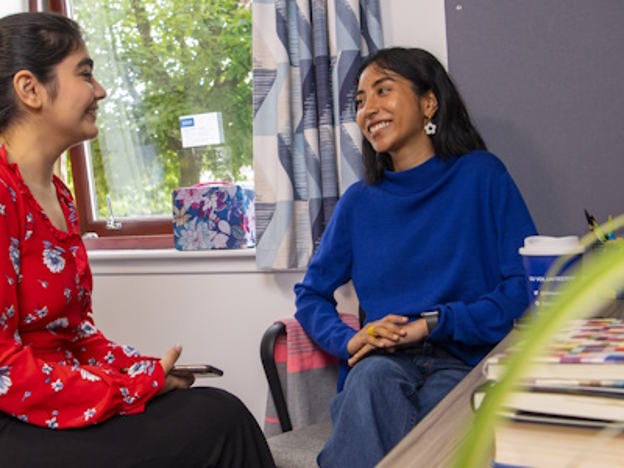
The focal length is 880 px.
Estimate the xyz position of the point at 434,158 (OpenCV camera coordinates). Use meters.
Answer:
(0.30, -0.18, 2.15)

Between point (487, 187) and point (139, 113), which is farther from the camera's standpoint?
point (139, 113)

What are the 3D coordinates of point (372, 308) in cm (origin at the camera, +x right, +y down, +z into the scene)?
(14, 18, 208)

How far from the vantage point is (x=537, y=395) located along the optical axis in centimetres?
68

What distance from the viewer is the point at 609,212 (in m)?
2.37

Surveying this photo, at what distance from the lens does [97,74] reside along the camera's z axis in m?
3.36

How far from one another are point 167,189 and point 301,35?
0.94 meters

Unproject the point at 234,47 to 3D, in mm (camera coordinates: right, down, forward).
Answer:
(-279, -672, 3156)

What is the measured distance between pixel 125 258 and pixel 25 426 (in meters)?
1.61

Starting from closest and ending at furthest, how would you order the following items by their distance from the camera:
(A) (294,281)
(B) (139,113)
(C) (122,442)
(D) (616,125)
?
1. (C) (122,442)
2. (D) (616,125)
3. (A) (294,281)
4. (B) (139,113)

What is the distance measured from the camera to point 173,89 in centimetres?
326

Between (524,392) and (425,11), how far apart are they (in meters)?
2.03

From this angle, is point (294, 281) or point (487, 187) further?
point (294, 281)

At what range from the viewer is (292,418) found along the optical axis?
2.11m

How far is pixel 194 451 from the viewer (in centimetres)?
159

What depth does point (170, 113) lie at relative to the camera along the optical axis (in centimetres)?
327

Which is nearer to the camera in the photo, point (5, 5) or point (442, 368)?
point (442, 368)

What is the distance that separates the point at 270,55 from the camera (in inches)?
106

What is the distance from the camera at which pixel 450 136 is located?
218cm

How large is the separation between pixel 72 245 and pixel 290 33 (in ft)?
3.78

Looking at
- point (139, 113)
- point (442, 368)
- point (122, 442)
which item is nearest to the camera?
point (122, 442)

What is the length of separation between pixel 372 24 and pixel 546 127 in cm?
58

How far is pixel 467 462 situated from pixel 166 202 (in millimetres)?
3111
